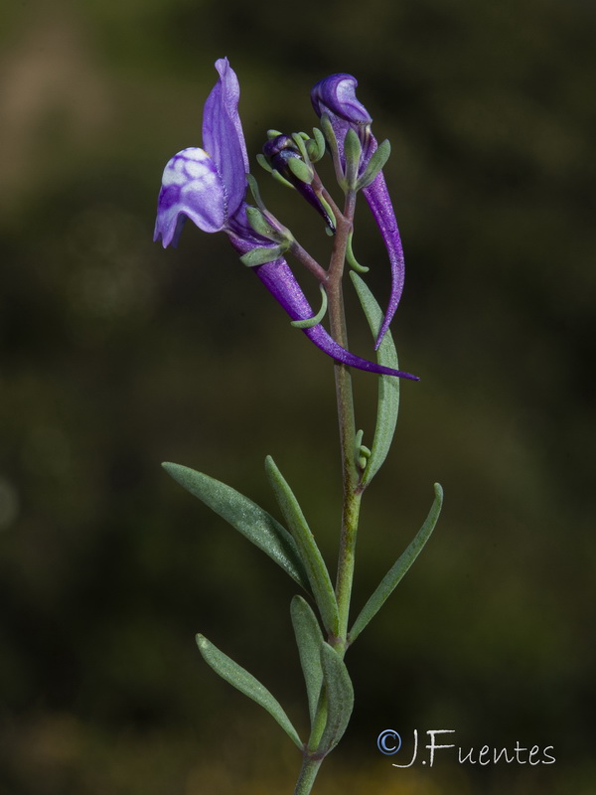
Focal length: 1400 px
Judging from the image, the linear lanceolate leaf seen at (383, 383) is about 0.019 metres long.
Along the camera's viewing axis, the linear lanceolate leaf seen at (383, 383) is 0.123 metres out.
A straight line from the linear lanceolate leaf seen at (383, 383) to the plant stem seen at (343, 421) would be 0.009 metres long.
